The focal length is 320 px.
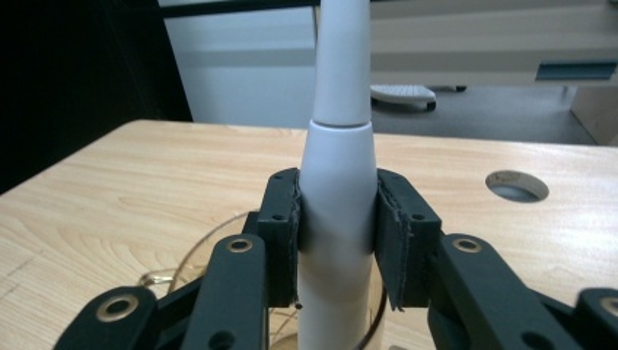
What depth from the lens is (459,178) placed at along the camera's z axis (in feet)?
1.005

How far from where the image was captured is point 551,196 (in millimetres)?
272

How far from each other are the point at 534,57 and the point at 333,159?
1.295 m

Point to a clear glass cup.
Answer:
[212,241]

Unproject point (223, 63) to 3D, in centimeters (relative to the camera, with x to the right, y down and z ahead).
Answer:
(-38.8, -51.1, 145.0)

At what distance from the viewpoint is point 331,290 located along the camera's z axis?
0.309ft

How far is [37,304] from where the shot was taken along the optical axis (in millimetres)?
238

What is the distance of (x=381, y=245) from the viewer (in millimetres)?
91

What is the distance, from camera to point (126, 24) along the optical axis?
115.7 cm

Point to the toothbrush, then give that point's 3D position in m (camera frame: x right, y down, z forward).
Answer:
[335, 197], at (0.008, 0.006, 0.087)

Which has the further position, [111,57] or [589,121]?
[589,121]

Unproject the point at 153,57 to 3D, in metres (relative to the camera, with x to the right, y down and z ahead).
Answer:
(-0.626, -0.475, 1.277)

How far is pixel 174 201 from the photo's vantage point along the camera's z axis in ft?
1.075

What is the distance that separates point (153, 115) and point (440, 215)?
134.9 cm

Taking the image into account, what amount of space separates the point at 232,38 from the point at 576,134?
1.541 m

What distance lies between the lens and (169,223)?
0.982ft

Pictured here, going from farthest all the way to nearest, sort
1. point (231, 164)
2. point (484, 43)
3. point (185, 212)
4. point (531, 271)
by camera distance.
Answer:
point (484, 43) → point (231, 164) → point (185, 212) → point (531, 271)

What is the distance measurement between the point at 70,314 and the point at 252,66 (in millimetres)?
1316
